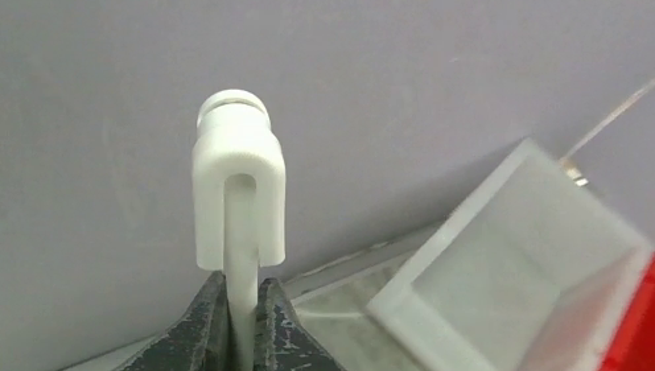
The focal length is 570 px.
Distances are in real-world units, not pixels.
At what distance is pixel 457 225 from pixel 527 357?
0.123 meters

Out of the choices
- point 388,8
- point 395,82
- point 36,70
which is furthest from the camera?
point 395,82

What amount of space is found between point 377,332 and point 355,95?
0.200m

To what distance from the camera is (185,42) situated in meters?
0.164

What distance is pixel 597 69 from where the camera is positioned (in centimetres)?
40.6

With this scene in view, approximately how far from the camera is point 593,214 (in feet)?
1.425

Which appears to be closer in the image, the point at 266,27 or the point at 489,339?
the point at 266,27

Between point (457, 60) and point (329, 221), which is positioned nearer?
point (457, 60)

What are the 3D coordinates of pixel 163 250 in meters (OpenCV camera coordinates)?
(-0.078, 0.030, 0.261)

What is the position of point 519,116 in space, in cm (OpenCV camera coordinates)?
(12.6, -4.5, 39.4)

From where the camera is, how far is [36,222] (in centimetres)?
19.2

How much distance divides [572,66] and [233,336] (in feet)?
1.081

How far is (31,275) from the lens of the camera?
21.7 centimetres

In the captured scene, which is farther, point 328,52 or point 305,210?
point 305,210

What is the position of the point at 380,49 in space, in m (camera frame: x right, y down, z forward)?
(0.020, -0.052, 0.225)

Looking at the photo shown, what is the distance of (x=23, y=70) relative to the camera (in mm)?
139

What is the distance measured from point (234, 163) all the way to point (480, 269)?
389mm

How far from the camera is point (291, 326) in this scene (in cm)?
10.6

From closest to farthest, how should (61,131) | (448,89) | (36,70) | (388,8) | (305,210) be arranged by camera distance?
1. (36,70)
2. (61,131)
3. (388,8)
4. (448,89)
5. (305,210)

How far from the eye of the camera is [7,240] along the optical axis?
0.191 metres

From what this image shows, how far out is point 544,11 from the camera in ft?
0.924

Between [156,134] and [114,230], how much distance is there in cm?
5.8
